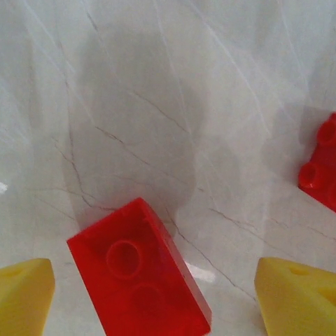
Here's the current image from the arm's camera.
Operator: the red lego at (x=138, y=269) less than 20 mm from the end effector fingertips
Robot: Yes.
